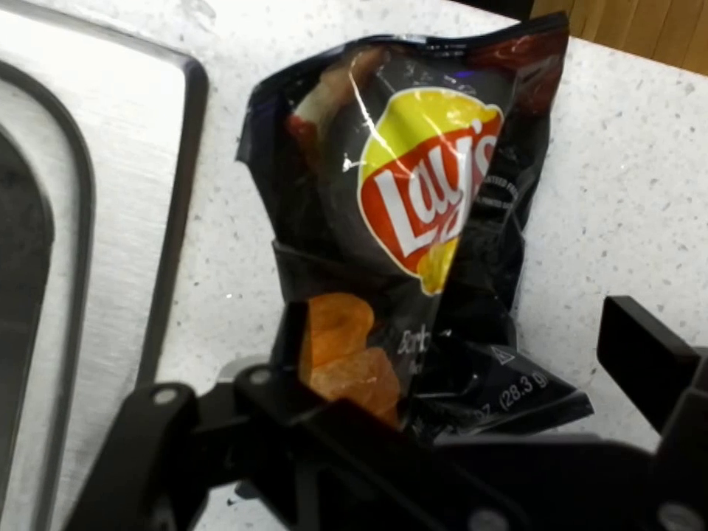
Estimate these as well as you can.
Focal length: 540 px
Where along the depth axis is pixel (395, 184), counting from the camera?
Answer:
15.4 centimeters
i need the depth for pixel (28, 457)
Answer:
21.7 centimeters
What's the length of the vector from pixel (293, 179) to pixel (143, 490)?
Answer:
9.8 centimeters
